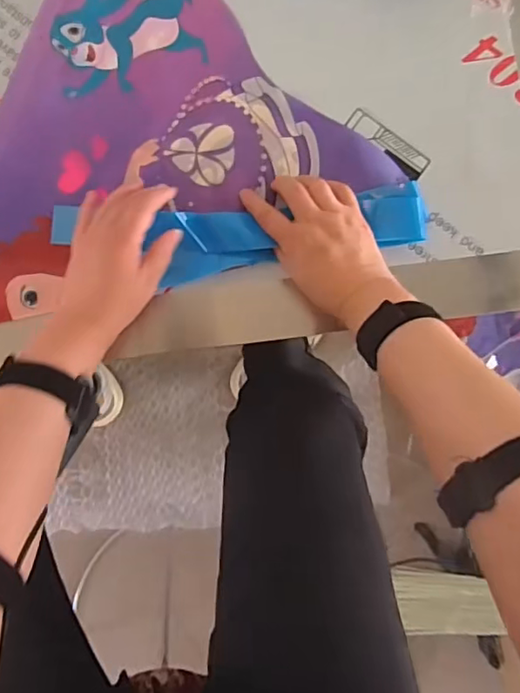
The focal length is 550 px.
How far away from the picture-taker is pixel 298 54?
0.563 m

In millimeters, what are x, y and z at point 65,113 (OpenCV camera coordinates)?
(-195, -234, 505)

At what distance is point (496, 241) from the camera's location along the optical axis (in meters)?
0.574

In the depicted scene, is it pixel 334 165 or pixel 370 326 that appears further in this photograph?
pixel 334 165

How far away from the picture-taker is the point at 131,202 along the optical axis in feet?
1.459

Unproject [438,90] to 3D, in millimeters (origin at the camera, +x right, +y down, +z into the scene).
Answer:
(188, -271, 574)

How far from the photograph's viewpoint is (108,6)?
0.508 m

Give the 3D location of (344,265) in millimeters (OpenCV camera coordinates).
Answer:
(73, -74, 499)

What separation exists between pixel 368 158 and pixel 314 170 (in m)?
0.055

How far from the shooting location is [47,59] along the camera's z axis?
0.492 m

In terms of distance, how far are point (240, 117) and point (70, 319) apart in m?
0.276

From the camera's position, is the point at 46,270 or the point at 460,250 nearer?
the point at 46,270

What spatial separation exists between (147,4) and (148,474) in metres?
0.713

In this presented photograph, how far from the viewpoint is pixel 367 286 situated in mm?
496

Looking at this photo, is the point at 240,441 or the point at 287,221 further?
the point at 240,441

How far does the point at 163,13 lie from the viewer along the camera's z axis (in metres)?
0.517

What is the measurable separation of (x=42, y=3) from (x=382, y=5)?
36.3cm

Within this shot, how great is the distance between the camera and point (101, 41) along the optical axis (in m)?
0.510

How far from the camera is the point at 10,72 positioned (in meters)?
0.499

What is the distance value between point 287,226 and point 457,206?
0.189m

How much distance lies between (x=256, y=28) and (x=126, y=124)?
17.8 centimetres
